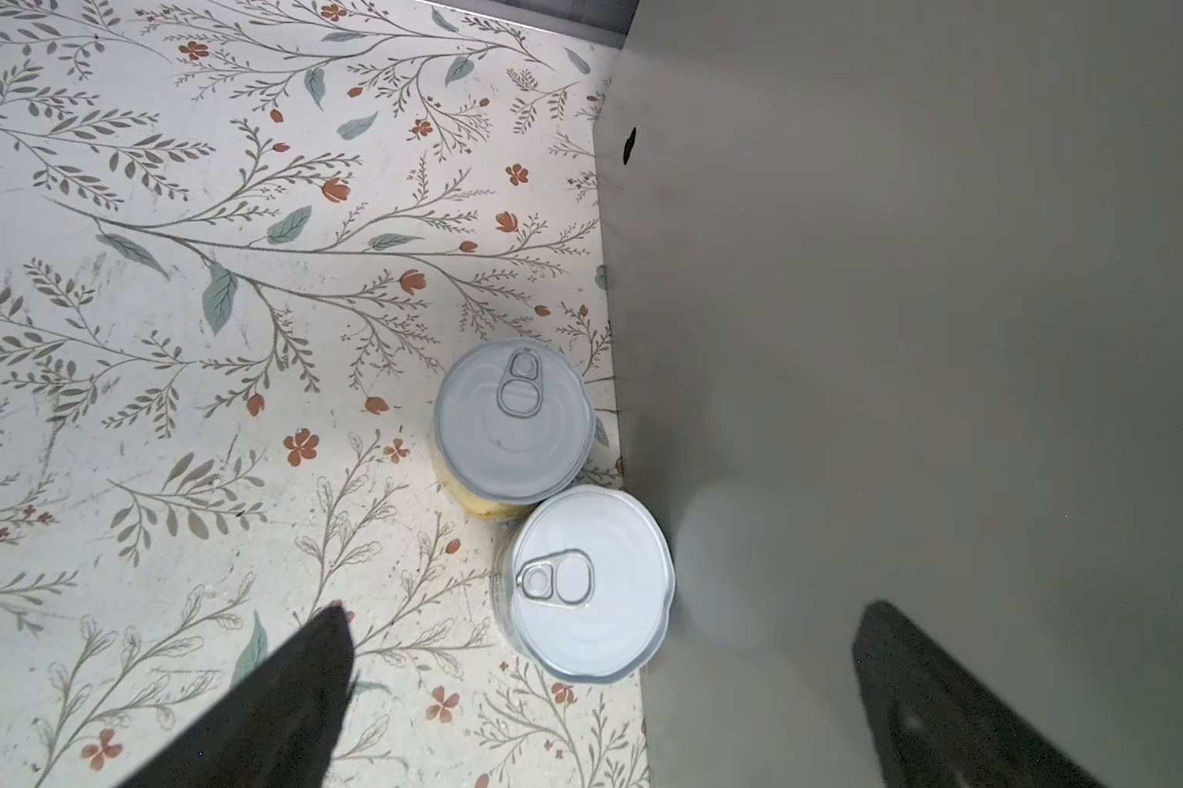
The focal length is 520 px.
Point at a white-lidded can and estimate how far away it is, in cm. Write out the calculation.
Position in the image: (585, 573)
Endpoints: (522, 523), (657, 648)
Size in the image = sqrt((657 - 522)^2 + (648 - 523)^2) = 184 px
Actual size ≈ 7.6 cm
Distance from the camera = focal length * actual size / size in the image = 520 * 7.6 / 184 = 21.5 cm
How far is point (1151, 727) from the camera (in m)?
0.081
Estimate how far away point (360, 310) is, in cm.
30.0
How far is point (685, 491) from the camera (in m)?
0.236
